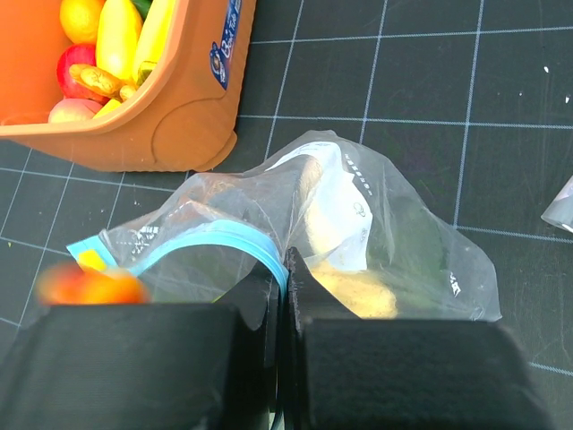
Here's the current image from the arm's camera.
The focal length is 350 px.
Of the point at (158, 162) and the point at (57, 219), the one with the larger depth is the point at (57, 219).
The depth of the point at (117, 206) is 472 millimeters.
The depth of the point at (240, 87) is 421 millimeters.
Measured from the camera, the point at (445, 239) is 331 millimeters away.
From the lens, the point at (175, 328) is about 33 millimeters away.
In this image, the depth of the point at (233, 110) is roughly 406 millimeters.
